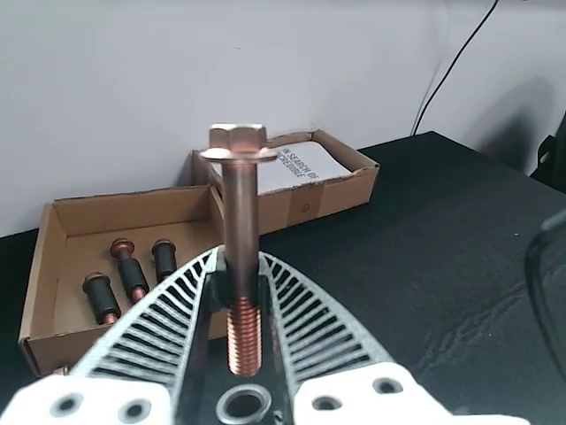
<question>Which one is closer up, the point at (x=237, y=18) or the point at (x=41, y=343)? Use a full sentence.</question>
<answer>Looking at the point at (x=237, y=18) and the point at (x=41, y=343), what sits nearer the lens is the point at (x=41, y=343).</answer>
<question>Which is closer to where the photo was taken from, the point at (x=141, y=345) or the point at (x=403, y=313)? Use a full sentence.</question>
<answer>Of the point at (x=141, y=345) and the point at (x=403, y=313), the shallower in depth is the point at (x=141, y=345).</answer>
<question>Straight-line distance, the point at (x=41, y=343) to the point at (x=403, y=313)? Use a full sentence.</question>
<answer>As the crow flies, the point at (x=41, y=343) to the point at (x=403, y=313) is 0.295 meters.</answer>
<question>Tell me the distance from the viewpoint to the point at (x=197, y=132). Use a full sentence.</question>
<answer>The camera sees the point at (x=197, y=132) at a depth of 0.456 meters.</answer>
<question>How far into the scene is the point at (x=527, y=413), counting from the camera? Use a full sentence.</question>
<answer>The distance between the lens and the point at (x=527, y=413) is 0.308 meters.</answer>
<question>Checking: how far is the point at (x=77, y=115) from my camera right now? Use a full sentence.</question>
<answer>Relative to the camera, the point at (x=77, y=115) sits at a depth of 0.370 meters.</answer>
